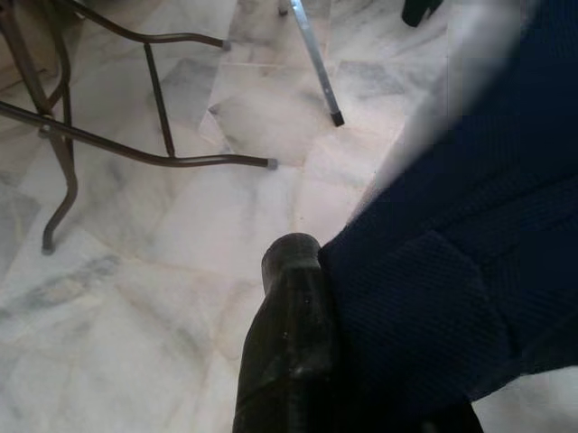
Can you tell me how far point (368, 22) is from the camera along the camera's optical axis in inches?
39.64

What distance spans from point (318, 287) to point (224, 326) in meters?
0.749

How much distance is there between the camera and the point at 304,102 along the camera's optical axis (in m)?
0.944

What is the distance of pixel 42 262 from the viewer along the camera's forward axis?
929 millimetres

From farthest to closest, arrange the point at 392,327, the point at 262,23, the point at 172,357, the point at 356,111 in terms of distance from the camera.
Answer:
1. the point at 262,23
2. the point at 356,111
3. the point at 172,357
4. the point at 392,327

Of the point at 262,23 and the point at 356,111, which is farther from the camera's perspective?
the point at 262,23

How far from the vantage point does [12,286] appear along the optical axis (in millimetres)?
923

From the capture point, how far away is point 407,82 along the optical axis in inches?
35.41

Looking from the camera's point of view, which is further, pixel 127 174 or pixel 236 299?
pixel 127 174

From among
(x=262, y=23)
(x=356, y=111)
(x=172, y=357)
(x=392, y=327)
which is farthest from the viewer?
(x=262, y=23)

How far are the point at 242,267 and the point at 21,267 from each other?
1.989 feet

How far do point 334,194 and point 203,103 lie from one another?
1.569 ft

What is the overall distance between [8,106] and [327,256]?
67.5cm

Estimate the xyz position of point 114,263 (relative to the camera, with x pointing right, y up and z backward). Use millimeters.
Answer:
(-431, -109, -880)

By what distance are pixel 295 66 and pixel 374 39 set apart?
223mm

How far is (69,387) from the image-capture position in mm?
797

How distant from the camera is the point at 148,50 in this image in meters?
0.938

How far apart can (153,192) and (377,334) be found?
954mm

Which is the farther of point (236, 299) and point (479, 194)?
point (236, 299)

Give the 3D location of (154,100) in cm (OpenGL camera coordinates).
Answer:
(-40.0, 34.4, -105.5)

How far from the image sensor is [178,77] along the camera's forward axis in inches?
42.84

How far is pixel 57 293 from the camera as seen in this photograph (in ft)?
2.906

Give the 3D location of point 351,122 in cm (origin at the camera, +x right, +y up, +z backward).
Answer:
(14.4, 23.5, -88.9)
